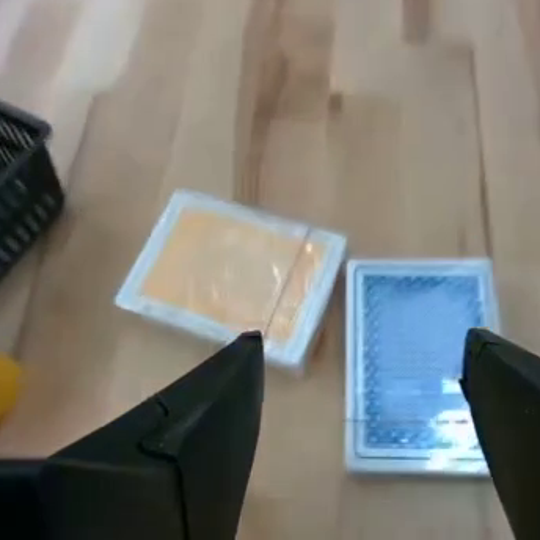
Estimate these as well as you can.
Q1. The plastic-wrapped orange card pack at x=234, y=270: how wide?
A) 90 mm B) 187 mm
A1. A)

